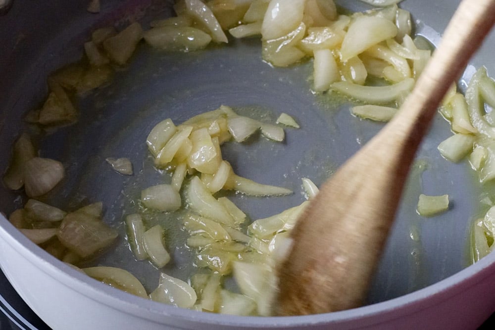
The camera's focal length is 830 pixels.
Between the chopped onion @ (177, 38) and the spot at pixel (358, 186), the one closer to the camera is the spot at pixel (358, 186).
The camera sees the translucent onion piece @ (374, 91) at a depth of 391 millimeters.
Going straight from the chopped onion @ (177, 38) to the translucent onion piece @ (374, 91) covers 102 millimeters.
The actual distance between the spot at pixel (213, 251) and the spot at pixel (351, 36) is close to 132 millimeters.
